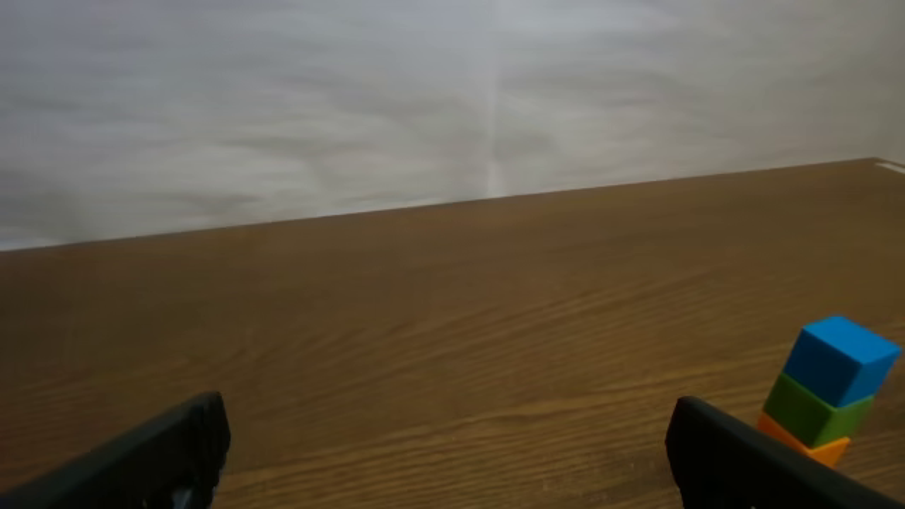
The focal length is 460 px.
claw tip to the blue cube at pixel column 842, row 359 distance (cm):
24
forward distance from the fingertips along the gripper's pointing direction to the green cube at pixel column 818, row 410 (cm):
12
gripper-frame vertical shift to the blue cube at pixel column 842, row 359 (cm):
down: 7
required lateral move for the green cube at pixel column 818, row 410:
right
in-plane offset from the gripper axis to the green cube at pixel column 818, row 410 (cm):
right: 19, down: 11
